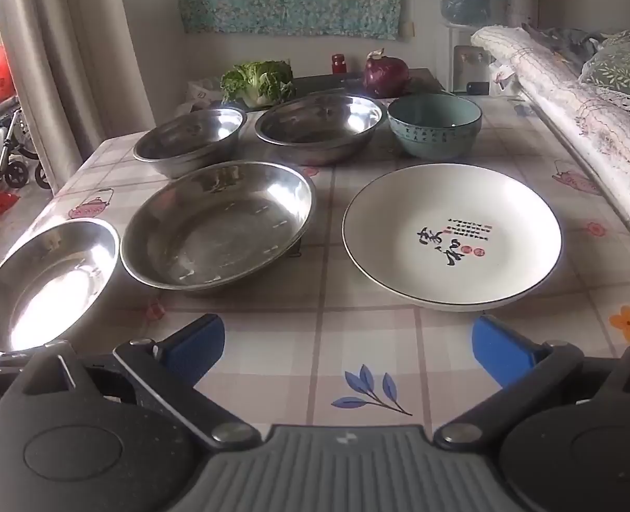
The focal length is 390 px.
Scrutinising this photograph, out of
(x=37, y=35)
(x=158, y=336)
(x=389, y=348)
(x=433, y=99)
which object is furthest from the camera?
(x=37, y=35)

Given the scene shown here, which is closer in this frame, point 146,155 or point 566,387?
point 566,387

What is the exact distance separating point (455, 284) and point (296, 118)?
344 millimetres

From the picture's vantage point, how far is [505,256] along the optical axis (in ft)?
0.97

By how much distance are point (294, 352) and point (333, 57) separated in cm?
201.7

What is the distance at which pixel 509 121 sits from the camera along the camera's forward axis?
0.50m

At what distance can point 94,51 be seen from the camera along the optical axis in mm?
1466

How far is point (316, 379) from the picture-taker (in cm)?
25.2

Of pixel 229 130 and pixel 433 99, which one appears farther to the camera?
pixel 229 130

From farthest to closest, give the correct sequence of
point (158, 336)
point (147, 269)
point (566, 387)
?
point (147, 269)
point (158, 336)
point (566, 387)

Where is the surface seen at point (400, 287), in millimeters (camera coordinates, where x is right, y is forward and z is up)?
(64, 286, -24)

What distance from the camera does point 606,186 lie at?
1.206 feet

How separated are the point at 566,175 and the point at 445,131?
164 mm

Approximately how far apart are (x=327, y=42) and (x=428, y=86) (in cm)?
145.2

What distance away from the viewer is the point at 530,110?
1.731ft

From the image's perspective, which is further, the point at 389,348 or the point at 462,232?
the point at 462,232

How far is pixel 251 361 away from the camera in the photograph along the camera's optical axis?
0.887ft

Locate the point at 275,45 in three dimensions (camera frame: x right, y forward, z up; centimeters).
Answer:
(-24.5, 197.2, 118.8)

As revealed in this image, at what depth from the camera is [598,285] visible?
0.857 ft

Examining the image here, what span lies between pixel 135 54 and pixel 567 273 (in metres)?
1.87

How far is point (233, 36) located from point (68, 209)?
1.88m

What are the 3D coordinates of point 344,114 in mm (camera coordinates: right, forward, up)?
(39, 512, 195)

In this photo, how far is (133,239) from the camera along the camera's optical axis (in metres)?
0.35
